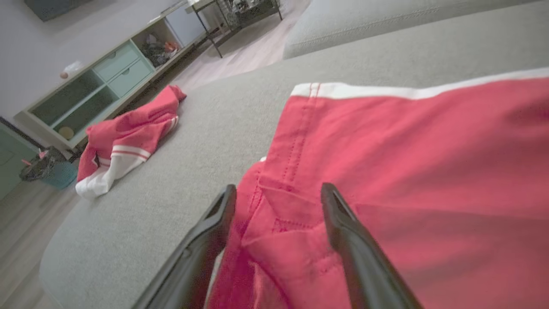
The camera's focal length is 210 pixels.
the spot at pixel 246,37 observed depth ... 2.06 meters
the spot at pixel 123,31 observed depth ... 1.93 meters
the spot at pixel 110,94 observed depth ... 1.71 meters
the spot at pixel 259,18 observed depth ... 2.17 meters
